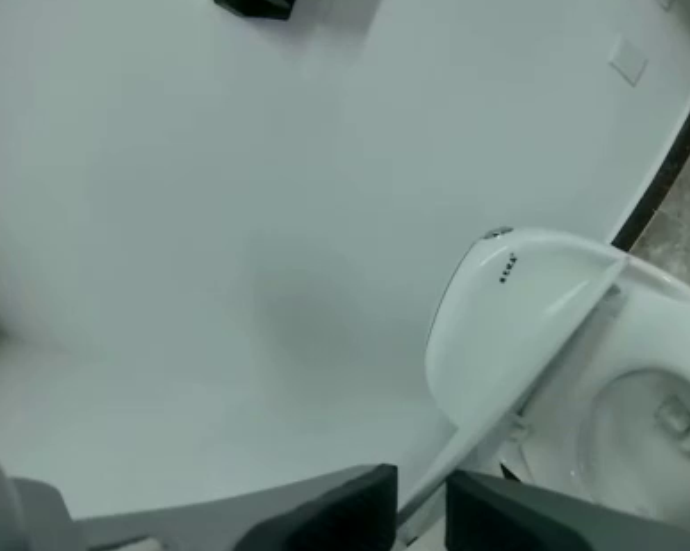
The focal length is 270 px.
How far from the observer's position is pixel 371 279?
696mm

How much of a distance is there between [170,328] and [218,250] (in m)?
0.36

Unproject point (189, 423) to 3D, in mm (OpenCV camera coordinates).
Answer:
(-557, 464, 814)

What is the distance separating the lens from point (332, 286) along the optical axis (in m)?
0.72

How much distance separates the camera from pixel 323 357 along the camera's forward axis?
0.85 m

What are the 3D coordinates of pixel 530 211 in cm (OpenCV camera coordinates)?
(43.3, -17.7, 55.7)

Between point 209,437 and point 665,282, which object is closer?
point 665,282

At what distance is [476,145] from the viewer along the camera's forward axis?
512 millimetres

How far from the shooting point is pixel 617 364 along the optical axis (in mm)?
214

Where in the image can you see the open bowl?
(689, 414)

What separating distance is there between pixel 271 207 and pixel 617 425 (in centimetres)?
73.7

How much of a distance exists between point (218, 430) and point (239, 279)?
1.717 ft

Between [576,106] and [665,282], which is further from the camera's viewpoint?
[576,106]

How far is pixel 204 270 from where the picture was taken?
2.352 ft

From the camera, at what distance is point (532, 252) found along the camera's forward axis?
1.082 ft

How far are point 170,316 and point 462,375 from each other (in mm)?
844

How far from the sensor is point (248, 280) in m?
0.73

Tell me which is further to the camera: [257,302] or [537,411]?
[257,302]
